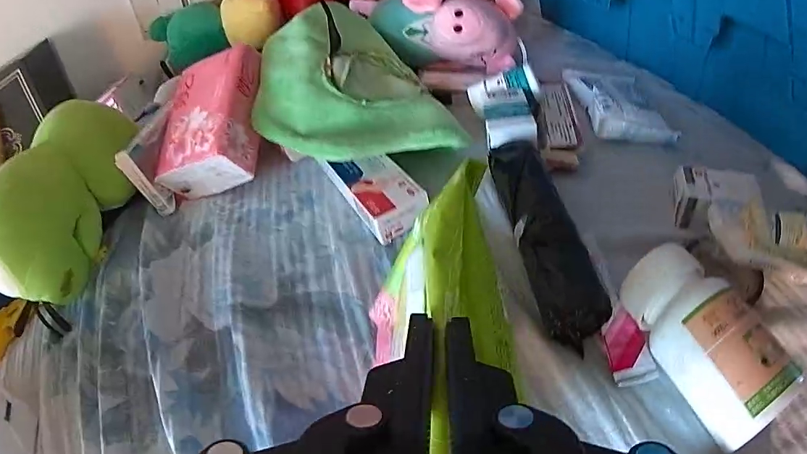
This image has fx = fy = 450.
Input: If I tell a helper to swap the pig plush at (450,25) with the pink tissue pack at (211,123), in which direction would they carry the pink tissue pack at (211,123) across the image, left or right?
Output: right
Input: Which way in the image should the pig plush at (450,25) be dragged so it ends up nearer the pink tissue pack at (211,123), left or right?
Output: left
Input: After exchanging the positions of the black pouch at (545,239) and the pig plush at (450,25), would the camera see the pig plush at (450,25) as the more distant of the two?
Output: no
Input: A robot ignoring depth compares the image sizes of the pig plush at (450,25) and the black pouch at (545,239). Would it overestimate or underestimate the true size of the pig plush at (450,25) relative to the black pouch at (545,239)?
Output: underestimate
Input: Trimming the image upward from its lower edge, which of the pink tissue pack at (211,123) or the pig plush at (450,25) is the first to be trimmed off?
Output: the pink tissue pack
